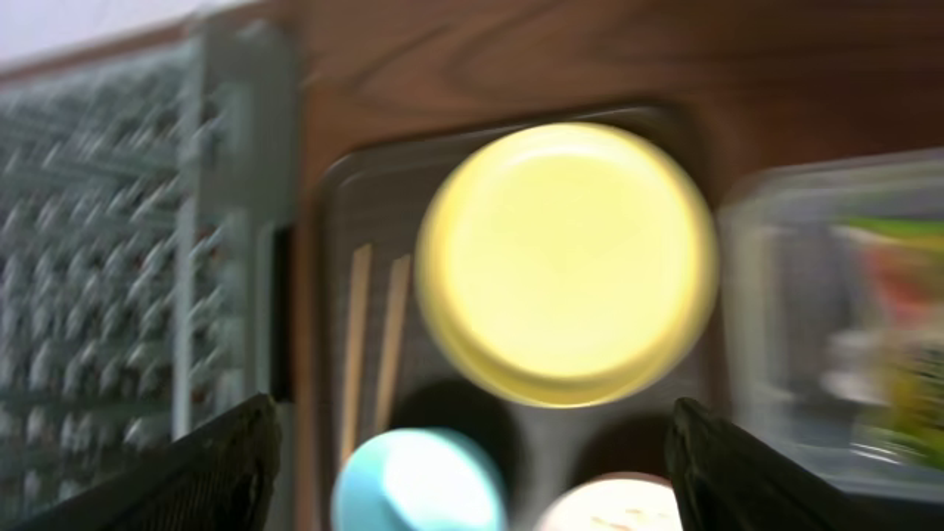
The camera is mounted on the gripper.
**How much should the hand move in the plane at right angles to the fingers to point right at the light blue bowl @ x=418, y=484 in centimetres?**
left: 3.8cm, then down: 22.7cm

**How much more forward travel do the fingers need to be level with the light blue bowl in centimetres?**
18.4cm

